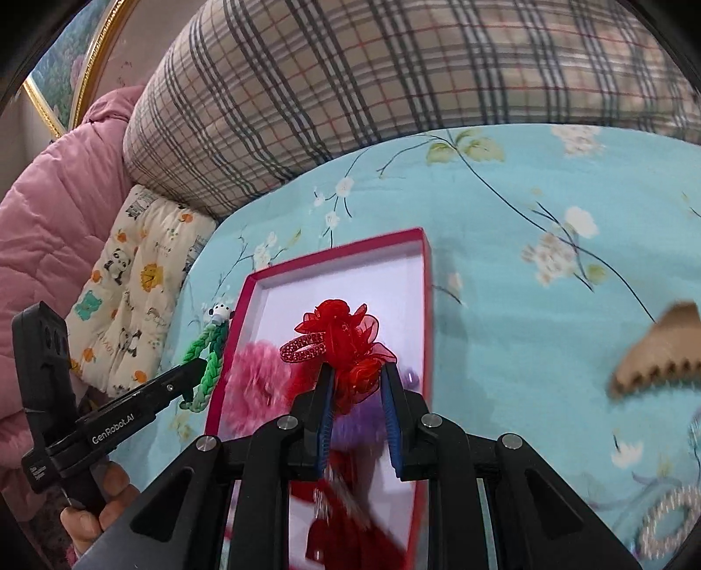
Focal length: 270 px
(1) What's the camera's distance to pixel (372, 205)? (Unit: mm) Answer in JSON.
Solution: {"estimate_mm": 262}
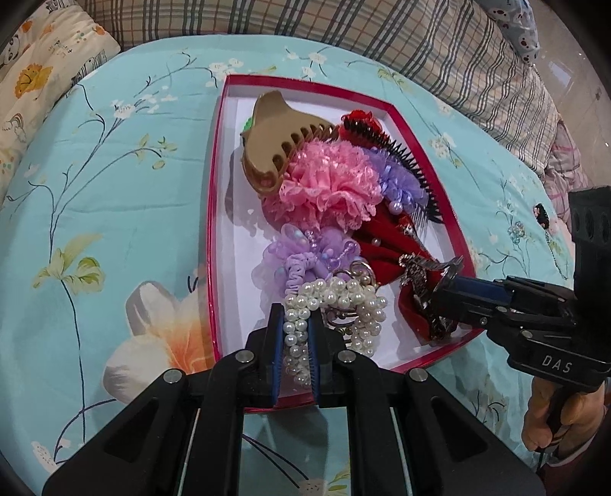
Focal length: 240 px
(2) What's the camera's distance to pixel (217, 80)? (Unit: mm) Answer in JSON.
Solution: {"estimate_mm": 207}
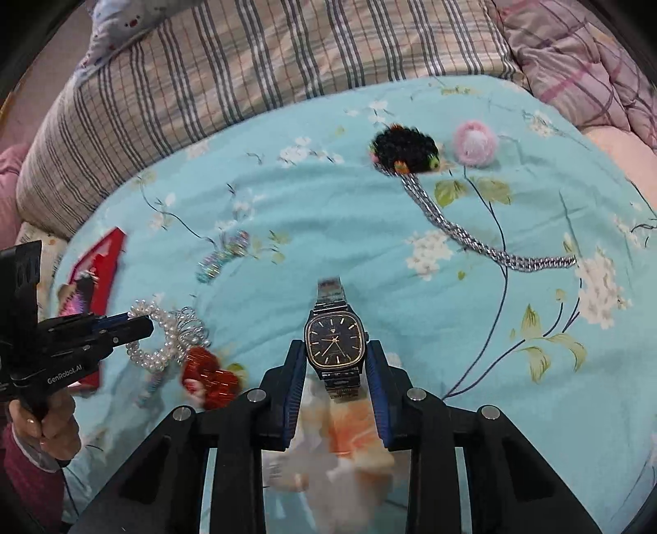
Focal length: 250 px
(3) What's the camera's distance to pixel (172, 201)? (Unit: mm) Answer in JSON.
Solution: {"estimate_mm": 323}
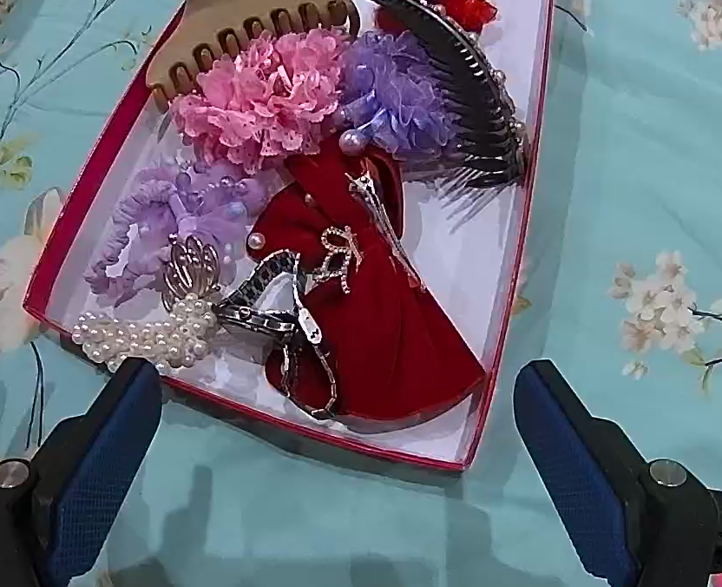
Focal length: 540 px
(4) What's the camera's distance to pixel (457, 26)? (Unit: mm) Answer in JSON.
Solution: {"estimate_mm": 225}
